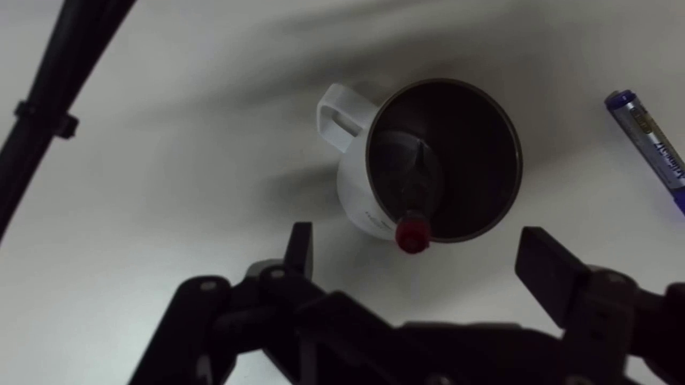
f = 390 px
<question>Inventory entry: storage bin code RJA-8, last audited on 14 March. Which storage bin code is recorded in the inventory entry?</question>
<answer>The recorded storage bin code is RJA-8.</answer>
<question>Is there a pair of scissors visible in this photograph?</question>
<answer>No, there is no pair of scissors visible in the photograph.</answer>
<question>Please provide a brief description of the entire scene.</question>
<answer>A white mug with a dark interior is on a pale surface, with a slender red-tipped object in it. A pen-like object with blue ends lies to the right, and a dark rod-like object crosses the upper left corner. Black gripper fingers extend into the lower part of the view.</answer>
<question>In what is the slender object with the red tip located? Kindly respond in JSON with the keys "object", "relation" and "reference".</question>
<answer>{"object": "slender object with red tip", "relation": "in", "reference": "mug"}</answer>
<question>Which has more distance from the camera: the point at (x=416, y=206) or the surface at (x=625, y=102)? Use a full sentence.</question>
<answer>Checking the surface at (x=625, y=102) against the point at (x=416, y=206), the farther from the camera turns out to be the surface at (x=625, y=102).</answer>
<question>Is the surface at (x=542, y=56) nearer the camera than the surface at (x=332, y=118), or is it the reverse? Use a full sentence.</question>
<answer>In the depth comparison of the surface at (x=542, y=56) and the surface at (x=332, y=118), the closer one is the surface at (x=332, y=118).</answer>
